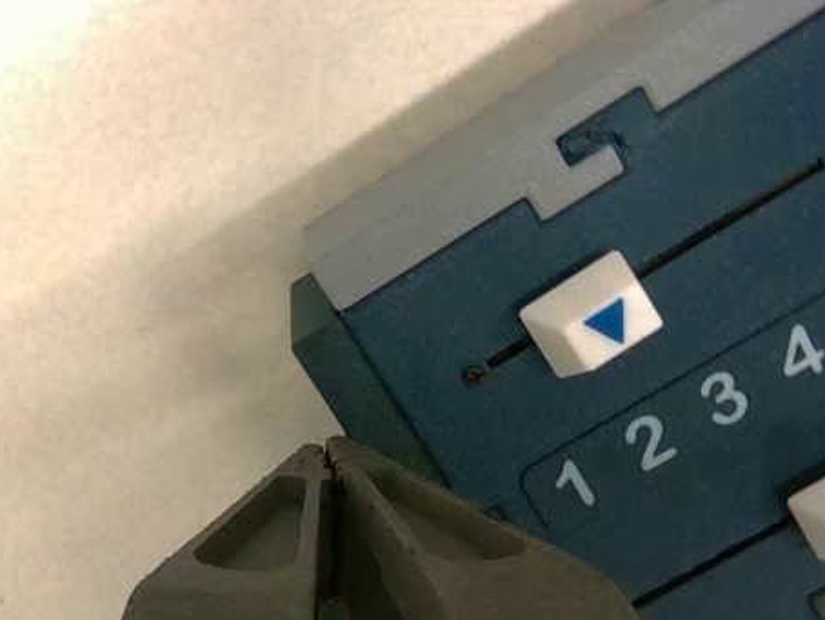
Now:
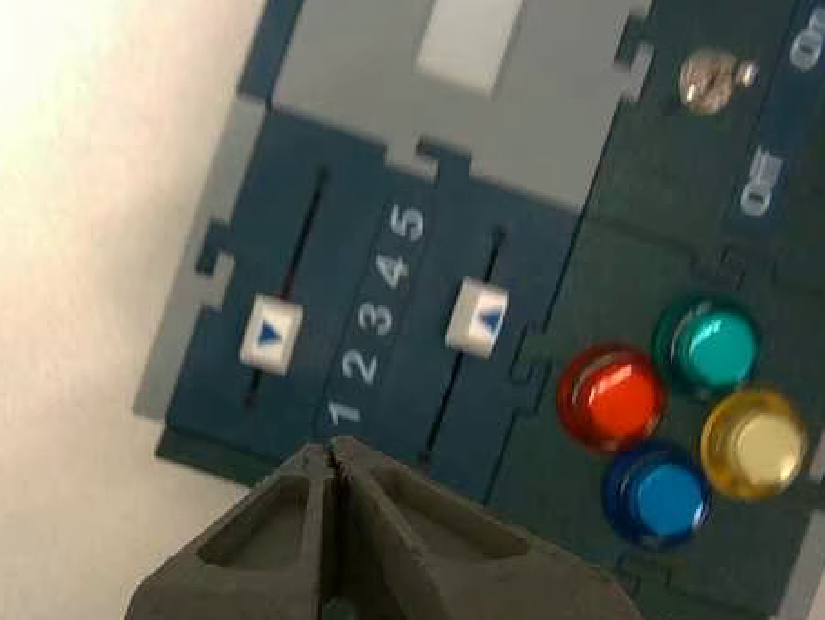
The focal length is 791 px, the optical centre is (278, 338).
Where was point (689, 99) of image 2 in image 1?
out of view
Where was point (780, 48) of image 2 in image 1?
out of view
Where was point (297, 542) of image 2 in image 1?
on the gripper
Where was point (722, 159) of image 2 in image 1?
out of view
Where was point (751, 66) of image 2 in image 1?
out of view
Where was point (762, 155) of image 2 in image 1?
out of view
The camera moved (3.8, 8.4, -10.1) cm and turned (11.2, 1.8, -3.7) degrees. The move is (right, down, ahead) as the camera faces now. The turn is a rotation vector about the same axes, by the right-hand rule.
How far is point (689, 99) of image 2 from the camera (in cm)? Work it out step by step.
In image 1: out of view, so can't triangulate
Estimated depth ≈ 23.8 cm
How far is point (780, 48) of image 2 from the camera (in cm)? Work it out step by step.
In image 1: out of view, so can't triangulate
Estimated depth ≈ 23.9 cm
